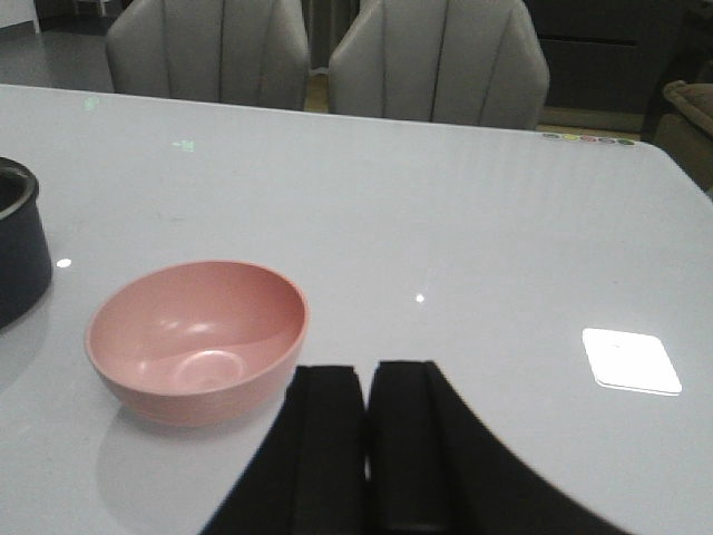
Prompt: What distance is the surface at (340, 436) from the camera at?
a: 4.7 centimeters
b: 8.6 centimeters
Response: b

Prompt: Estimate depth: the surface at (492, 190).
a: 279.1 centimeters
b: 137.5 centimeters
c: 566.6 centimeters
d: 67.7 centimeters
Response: d

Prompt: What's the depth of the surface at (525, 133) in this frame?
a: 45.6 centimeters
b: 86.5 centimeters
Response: b

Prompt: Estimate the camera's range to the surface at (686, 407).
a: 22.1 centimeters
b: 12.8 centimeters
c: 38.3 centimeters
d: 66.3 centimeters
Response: c

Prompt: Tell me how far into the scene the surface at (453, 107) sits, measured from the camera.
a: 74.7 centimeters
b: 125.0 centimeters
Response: b

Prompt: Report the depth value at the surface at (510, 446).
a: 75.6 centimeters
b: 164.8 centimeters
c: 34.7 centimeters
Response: c

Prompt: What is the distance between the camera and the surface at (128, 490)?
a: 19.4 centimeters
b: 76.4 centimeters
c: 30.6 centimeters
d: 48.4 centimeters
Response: c

